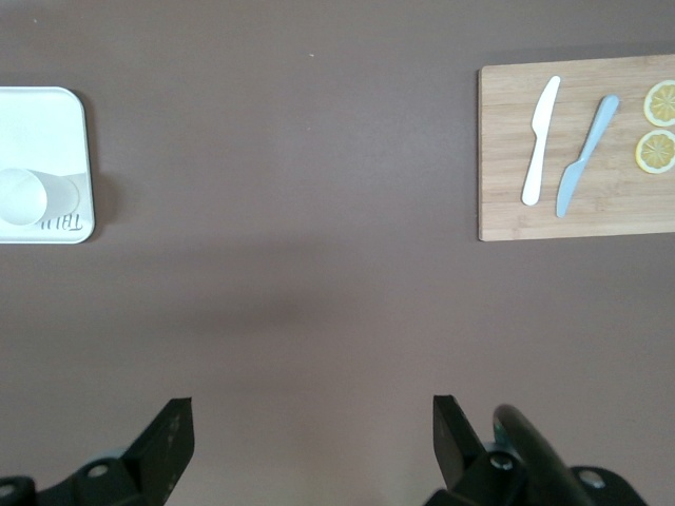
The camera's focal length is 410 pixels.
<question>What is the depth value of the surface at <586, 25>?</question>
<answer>54.9 cm.</answer>
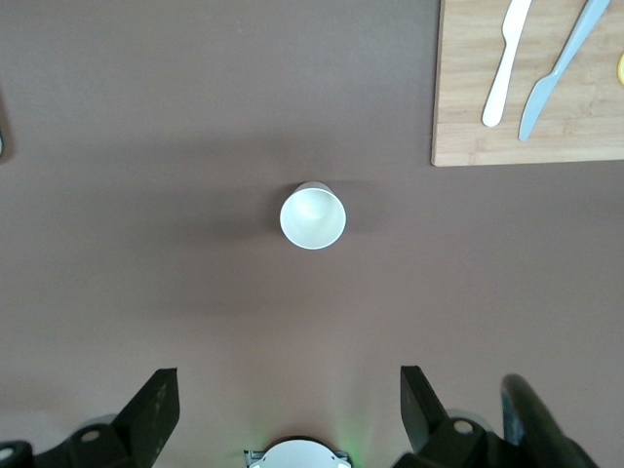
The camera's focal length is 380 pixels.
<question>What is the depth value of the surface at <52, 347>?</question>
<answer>60.3 cm.</answer>
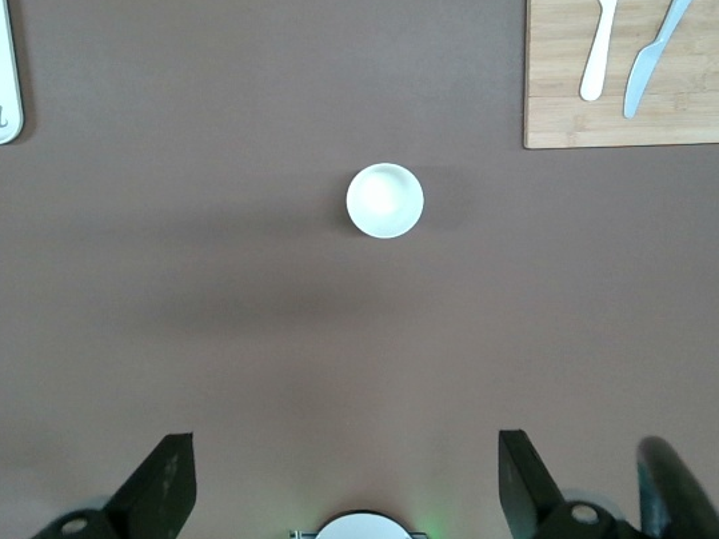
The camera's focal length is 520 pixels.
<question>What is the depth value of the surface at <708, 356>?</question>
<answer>63.2 cm.</answer>
